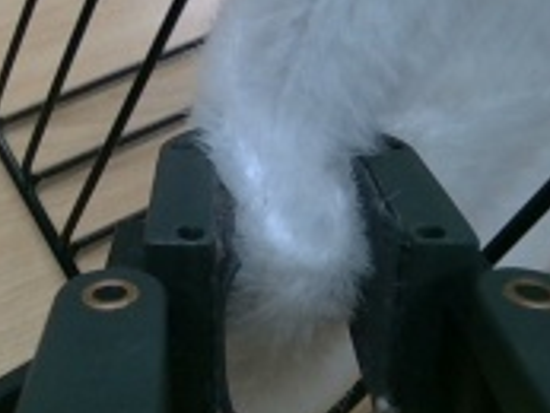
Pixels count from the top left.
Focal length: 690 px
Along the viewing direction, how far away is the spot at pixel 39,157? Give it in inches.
9.6
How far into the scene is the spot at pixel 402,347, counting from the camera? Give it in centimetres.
7.9
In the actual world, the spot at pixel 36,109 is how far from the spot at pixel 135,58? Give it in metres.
0.047
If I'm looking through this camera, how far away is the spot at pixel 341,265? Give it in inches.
3.5
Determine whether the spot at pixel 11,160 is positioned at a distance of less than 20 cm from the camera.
no
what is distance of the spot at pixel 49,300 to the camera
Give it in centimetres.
21.5
